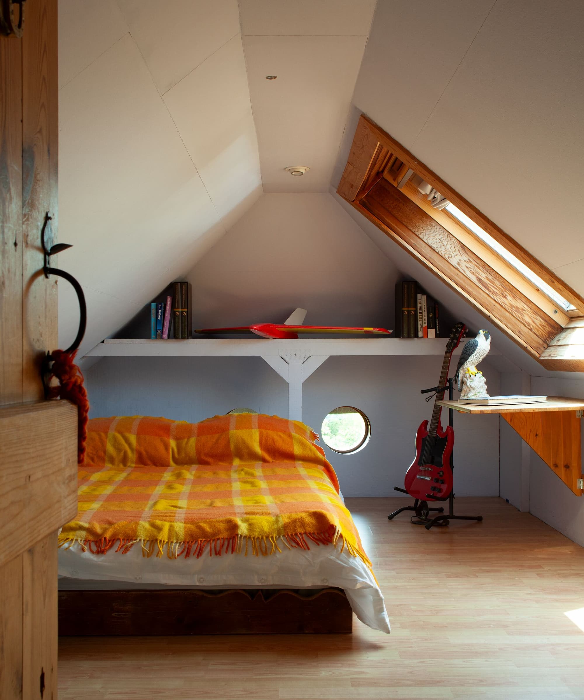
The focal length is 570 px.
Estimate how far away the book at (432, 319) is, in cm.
416.4
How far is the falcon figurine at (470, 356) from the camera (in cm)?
336.7
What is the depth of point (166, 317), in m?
4.078
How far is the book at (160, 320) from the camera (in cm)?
410.9
